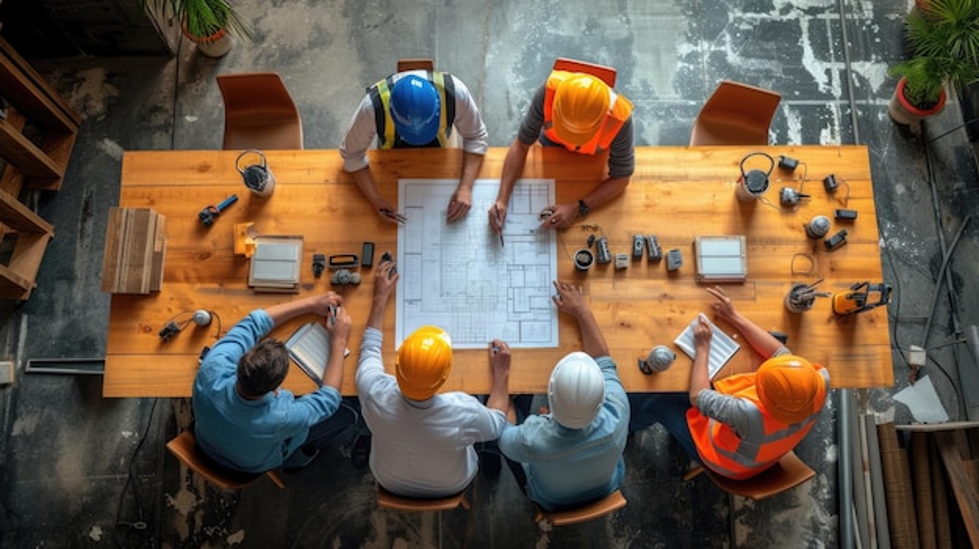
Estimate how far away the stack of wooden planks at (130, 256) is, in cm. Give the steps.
Opposite edges: (134, 207), (134, 294)
True span ~ 34.8 cm
Span in pixels = 294 - 207 = 87 px
Focal length ~ 610 px
Distance from the camera = focal length * true span / span in pixels = 610 * 34.8 / 87 = 244.0 cm
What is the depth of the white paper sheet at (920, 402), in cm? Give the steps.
Opposite edges: (919, 378), (942, 422)
True span ~ 27.3 cm
Span in pixels = sqrt((942 - 919)**2 + (422 - 378)**2) = 50 px
Distance from the camera = focal length * true span / span in pixels = 610 * 27.3 / 50 = 333.1 cm
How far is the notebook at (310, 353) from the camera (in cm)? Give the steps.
Opposite edges: (317, 321), (317, 384)
True span ~ 25.6 cm
Span in pixels = 384 - 321 = 63 px
Distance from the camera = focal length * true span / span in pixels = 610 * 25.6 / 63 = 247.9 cm
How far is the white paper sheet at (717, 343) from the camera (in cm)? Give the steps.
Opposite edges: (686, 326), (727, 362)
True span ~ 22.6 cm
Span in pixels = sqrt((727 - 686)**2 + (362 - 326)**2) = 55 px
Distance from the camera = focal length * true span / span in pixels = 610 * 22.6 / 55 = 250.7 cm
